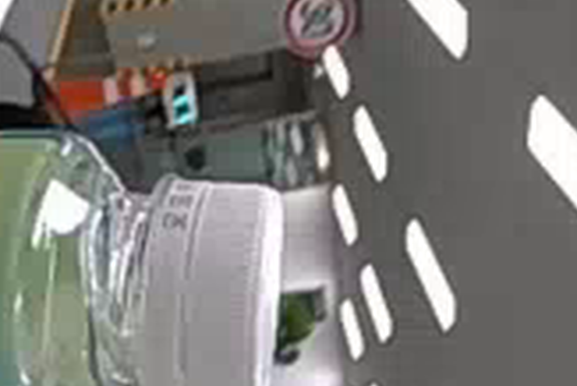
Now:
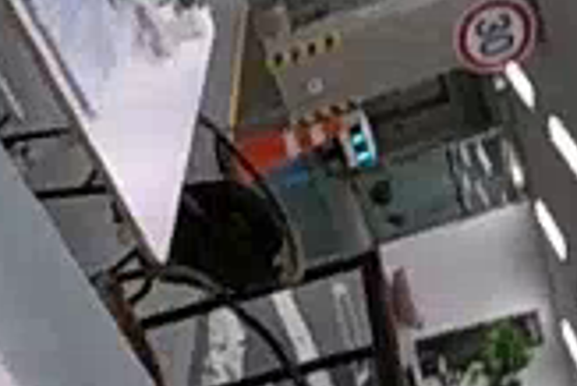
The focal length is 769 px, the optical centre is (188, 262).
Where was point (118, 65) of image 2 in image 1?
out of view
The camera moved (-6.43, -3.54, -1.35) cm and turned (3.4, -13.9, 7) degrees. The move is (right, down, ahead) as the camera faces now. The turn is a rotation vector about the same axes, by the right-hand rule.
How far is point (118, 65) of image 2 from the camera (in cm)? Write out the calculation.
Same point in image 1: out of view, so can't triangulate
Estimated depth ≈ 126.4 cm
